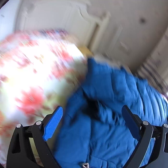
Input: Which one is more distant from the lens: the bedspread at pixel (27, 64) or the spot at (140, 43)?
A) the spot at (140, 43)
B) the bedspread at pixel (27, 64)
Output: A) the spot at (140, 43)
Input: Tell me which of the spot at (88, 98) and the spot at (78, 140) is more distant from the lens.
A) the spot at (88, 98)
B) the spot at (78, 140)
Output: A) the spot at (88, 98)
Input: Who's closer to the camera, the spot at (104, 43) or the spot at (100, 124)?
A) the spot at (100, 124)
B) the spot at (104, 43)
Output: A) the spot at (100, 124)
Input: What's the distance between the bedspread at pixel (27, 64) and the spot at (97, 128)?
A) 116 millimeters
B) 220 millimeters
Output: B) 220 millimeters
